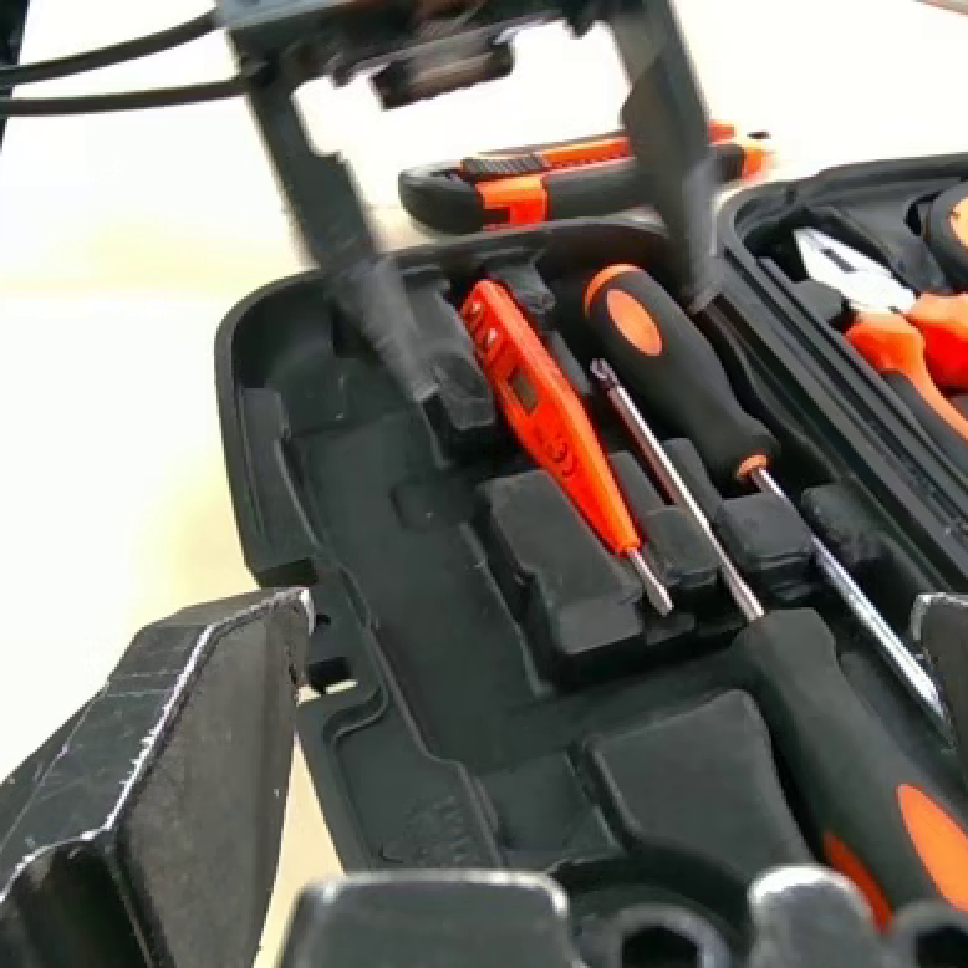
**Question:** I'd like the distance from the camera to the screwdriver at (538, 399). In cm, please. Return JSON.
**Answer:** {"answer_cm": 24.8}

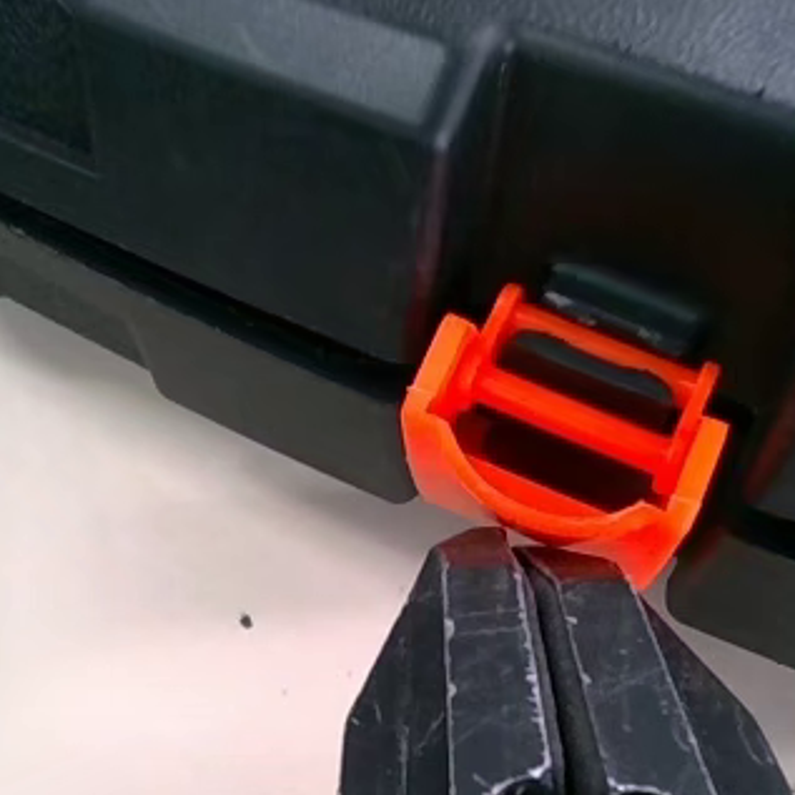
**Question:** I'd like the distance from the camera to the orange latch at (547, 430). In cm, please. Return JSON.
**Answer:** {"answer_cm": 9.1}

